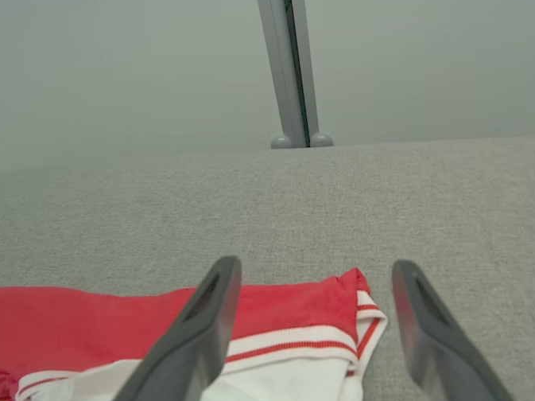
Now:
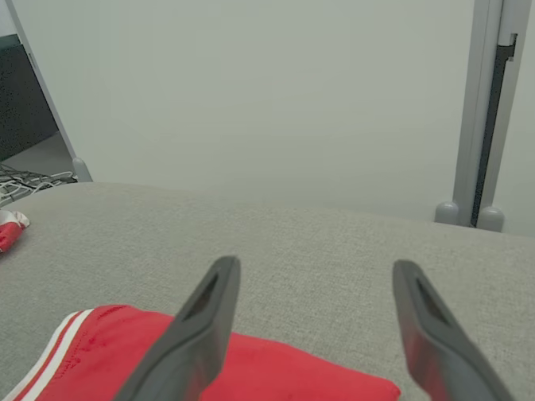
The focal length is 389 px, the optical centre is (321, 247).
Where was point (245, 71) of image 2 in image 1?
[30, 28]
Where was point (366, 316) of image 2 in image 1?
[129, 242]
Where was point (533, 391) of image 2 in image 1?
[269, 268]
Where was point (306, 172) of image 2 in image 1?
[133, 130]
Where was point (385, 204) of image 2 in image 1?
[222, 149]
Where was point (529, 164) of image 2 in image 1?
[339, 82]
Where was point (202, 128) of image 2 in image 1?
[5, 102]
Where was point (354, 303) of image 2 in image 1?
[121, 233]
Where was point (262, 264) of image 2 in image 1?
[33, 219]
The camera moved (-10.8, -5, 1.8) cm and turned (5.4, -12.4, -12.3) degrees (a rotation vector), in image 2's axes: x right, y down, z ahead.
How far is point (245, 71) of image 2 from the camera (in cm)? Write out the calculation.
Match in image 1: (30, 28)
Lens distortion: too large to triangulate
Depth ≈ 69.8 cm
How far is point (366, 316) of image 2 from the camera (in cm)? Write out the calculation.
Match in image 1: (129, 242)
Lens distortion: small
Corrected for the turn = (129, 242) rotated by (-5.4, 12.4, 12.3) degrees = (226, 248)
Parallax in x = 226 − 366 = -140 px
Pixels from centre = 226 − 321 = -95 px
Depth = (focal length × move right − pixels from centre × move ahead) / parallax = (389 × (-10.8) − (-95) × 1.8) / (-140) = (-4201.2 − (-171)) / (-140) = -4030.2 / (-140) = 28.8 cm
